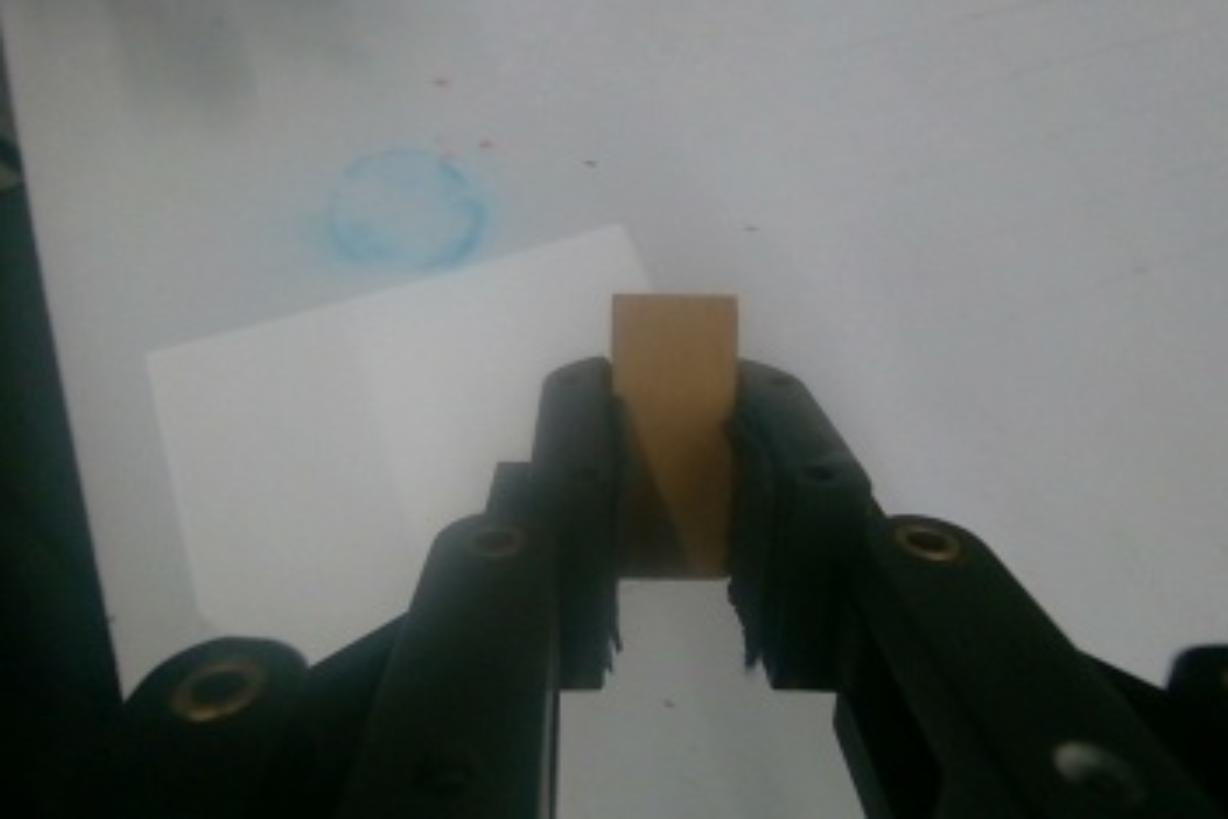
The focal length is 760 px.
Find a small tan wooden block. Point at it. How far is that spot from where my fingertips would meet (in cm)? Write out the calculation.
Where the fingertips would meet: pixel (664, 446), depth ≈ 11.2 cm
Small tan wooden block: pixel (669, 404), depth ≈ 9.4 cm
Ahead = object depth - fingertip depth = 9.4 - 11.2 = -1.8 cm
Right of the fingertips ≈ -0.1 cm
Down from the fingertips ≈ -0.6 cm
Straight-line distance = sqrt(ahead^2 + right^2 + down^2) = sqrt((-1.8)^2 + (-0.1)^2 + (-0.6)^2) = 1.9 cm
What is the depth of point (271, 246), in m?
0.232
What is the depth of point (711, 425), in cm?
9.4
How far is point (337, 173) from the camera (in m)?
0.244
